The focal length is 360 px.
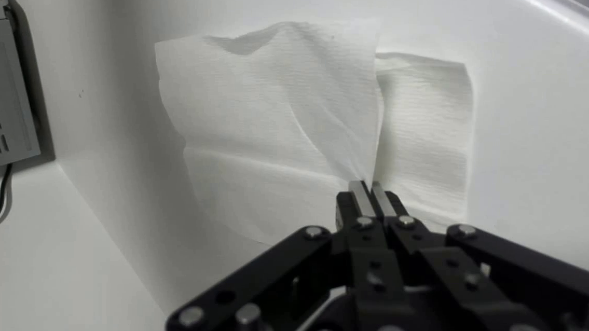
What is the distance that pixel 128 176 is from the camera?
0.44m

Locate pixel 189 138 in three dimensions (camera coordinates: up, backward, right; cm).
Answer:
(2.2, -29.6, -8.7)

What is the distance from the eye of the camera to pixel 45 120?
607 millimetres

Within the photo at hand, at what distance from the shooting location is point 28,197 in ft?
2.03

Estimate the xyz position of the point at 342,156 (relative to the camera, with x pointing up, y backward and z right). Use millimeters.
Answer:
(5, -194, 26)

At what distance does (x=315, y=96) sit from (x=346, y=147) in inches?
1.25

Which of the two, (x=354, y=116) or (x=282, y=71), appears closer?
(x=354, y=116)

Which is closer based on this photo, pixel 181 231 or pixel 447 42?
pixel 447 42

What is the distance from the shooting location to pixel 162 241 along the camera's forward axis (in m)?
0.45

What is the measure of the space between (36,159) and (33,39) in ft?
0.83

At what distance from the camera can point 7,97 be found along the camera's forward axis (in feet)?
1.75

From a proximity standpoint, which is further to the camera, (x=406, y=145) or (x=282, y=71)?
(x=282, y=71)

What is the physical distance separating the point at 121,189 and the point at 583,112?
490 millimetres

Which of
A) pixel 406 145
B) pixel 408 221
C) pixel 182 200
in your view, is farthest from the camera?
pixel 182 200

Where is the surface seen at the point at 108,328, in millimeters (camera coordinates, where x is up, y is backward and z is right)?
(-240, -528, -275)

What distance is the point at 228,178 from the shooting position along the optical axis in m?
0.28

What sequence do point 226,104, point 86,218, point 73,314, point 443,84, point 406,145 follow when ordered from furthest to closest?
point 86,218, point 73,314, point 226,104, point 406,145, point 443,84

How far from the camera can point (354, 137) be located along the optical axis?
18.2cm

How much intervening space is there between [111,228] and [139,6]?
414 mm

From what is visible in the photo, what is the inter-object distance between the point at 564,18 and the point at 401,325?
11.3cm

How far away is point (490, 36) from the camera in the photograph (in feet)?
0.43

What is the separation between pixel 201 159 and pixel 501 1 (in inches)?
9.23

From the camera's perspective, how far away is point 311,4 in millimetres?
176
